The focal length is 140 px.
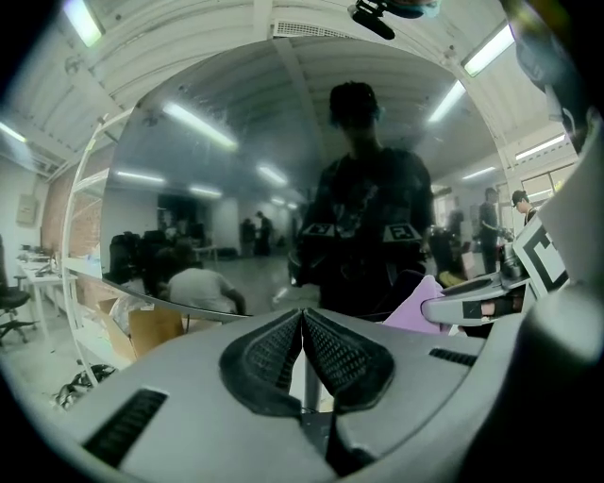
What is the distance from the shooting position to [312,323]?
90mm

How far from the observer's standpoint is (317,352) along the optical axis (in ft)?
0.274

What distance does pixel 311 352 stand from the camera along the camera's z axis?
0.293 feet
